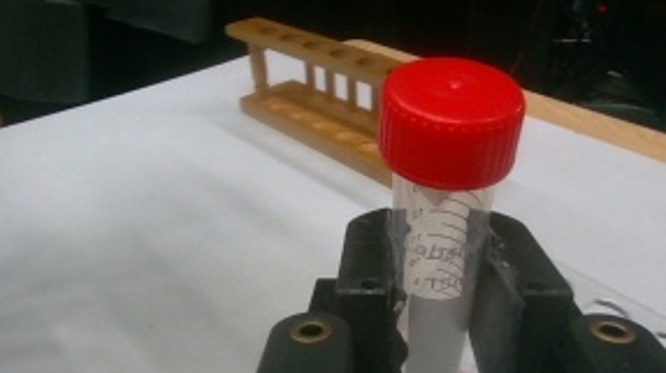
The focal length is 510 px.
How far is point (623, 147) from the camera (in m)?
0.476
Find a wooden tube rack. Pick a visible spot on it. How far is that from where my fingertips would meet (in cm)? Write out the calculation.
Where the fingertips would meet: pixel (421, 265), depth ≈ 11.2 cm
Wooden tube rack: pixel (312, 110), depth ≈ 46.7 cm
Forward = object depth - fingertip depth = 46.7 - 11.2 = 35.5 cm
Right of the fingertips ≈ -7.3 cm
Down from the fingertips ≈ -11.8 cm
Straight-line distance = sqrt(forward^2 + right^2 + down^2) = sqrt(35.5^2 + (-7.3)^2 + (-11.8)^2) = 38.1 cm
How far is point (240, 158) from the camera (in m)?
0.427
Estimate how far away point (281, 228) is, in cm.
35.1
